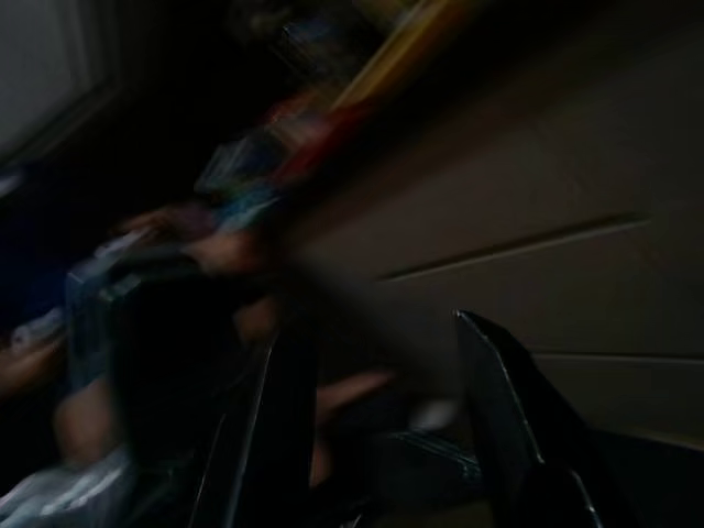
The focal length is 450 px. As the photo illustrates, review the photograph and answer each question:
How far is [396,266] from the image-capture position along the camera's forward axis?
851 mm

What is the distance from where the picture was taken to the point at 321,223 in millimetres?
874

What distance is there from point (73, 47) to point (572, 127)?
1.080 meters

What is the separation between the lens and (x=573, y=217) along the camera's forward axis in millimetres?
483

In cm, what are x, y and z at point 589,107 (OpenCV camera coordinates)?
(20.0, -12.5, 37.2)

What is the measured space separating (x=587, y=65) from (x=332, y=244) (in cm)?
62.4

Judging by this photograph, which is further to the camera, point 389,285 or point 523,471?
point 389,285

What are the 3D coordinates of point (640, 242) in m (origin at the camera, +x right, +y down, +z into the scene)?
(0.301, -0.014, 0.460)

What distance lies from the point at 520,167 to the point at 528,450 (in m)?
0.446

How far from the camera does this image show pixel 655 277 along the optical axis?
1.605 ft

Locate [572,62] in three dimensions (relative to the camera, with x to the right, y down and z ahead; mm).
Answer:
(173, -152, 348)

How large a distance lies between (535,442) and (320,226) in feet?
2.713

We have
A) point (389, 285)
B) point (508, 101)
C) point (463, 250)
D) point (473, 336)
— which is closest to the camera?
point (473, 336)

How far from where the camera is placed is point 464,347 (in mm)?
100

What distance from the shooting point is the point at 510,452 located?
0.071 metres

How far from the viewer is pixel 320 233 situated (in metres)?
0.905

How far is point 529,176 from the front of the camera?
18.54 inches

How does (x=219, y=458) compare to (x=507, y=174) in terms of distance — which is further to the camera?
(x=507, y=174)

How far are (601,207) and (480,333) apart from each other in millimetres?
432

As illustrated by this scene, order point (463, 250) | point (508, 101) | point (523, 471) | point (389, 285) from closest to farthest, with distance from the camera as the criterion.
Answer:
point (523, 471) → point (508, 101) → point (463, 250) → point (389, 285)

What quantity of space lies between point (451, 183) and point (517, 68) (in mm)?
190

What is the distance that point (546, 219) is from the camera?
0.509 m

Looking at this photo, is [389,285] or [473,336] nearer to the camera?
[473,336]
